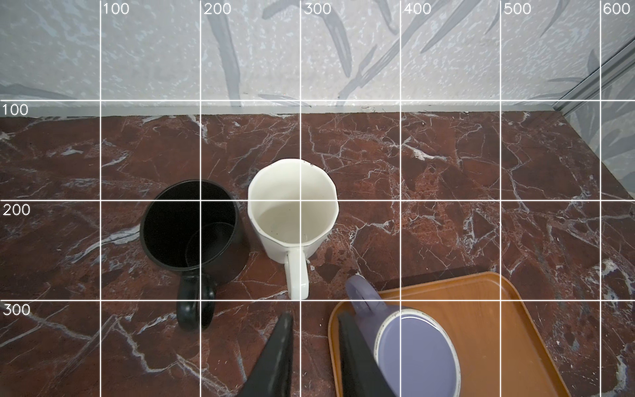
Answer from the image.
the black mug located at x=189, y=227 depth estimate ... 26.3 centimetres
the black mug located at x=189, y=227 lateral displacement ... 14.8 centimetres to the left
